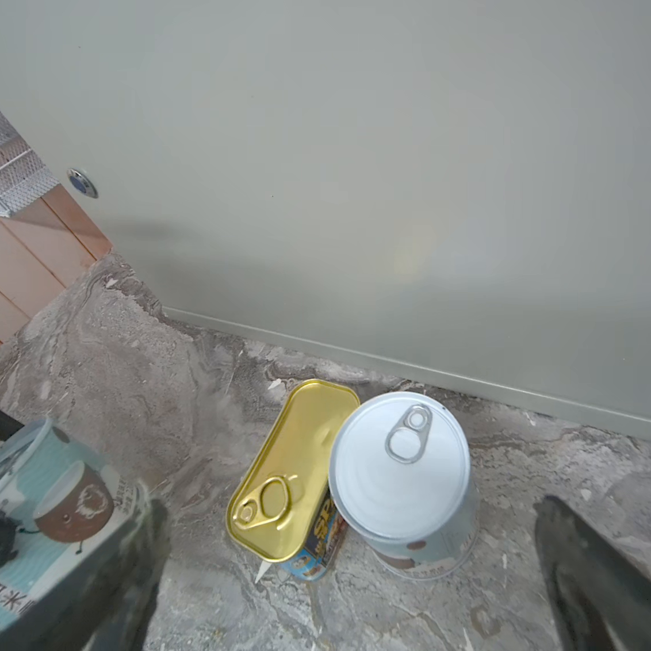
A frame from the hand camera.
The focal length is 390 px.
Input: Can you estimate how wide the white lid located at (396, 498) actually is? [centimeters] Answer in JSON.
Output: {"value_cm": 7}
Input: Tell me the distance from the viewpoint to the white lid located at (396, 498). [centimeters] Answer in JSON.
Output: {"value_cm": 19}
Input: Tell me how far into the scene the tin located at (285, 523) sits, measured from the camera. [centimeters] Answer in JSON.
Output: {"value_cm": 21}
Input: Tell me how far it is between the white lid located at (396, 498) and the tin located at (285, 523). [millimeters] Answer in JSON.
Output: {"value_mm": 66}
